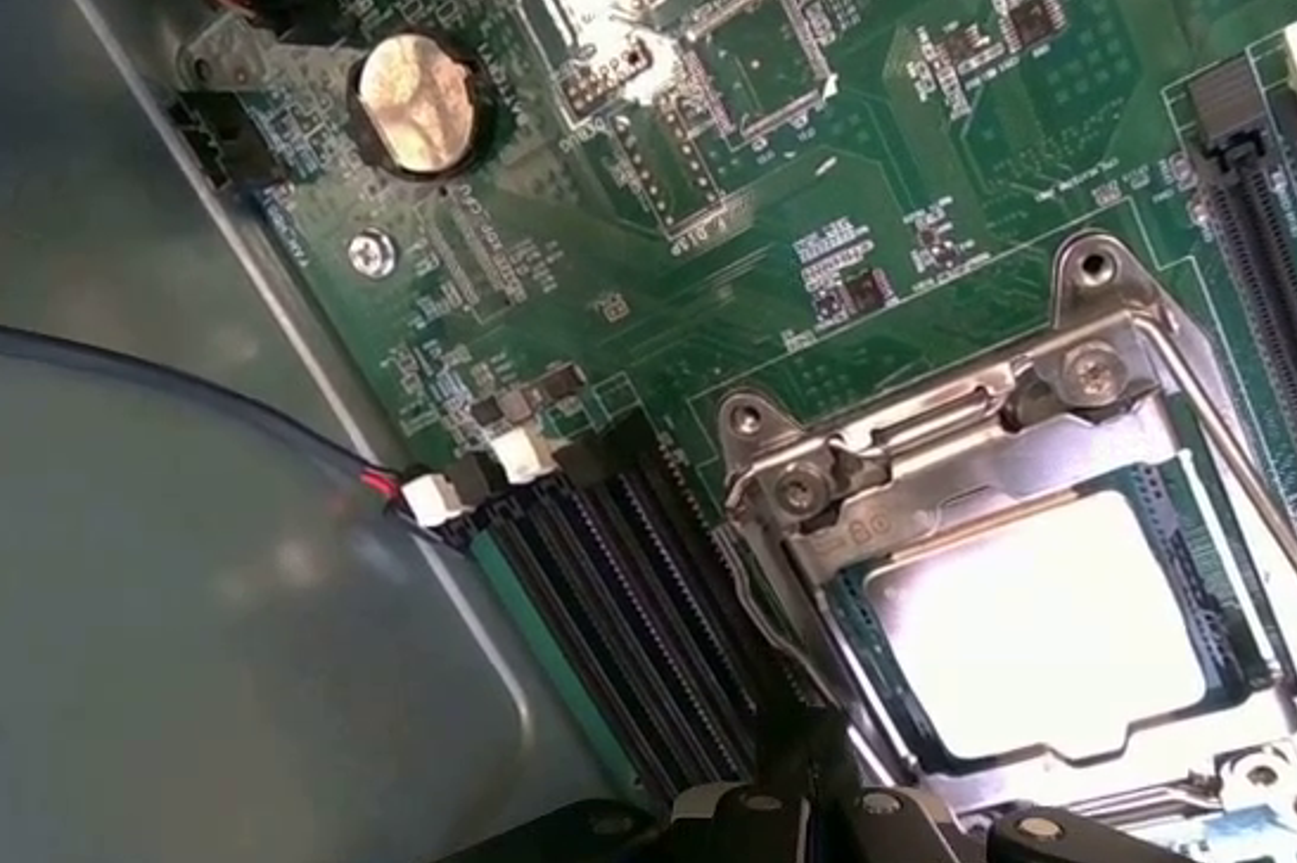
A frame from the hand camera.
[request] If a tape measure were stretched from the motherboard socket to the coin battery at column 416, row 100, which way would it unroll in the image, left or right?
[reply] left
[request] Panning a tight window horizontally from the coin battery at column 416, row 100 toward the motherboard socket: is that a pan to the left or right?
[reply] right
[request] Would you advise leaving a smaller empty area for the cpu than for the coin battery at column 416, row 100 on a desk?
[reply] no
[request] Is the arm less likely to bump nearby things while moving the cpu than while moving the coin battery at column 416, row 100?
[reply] no
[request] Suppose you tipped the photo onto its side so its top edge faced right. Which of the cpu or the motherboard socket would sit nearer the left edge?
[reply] the cpu
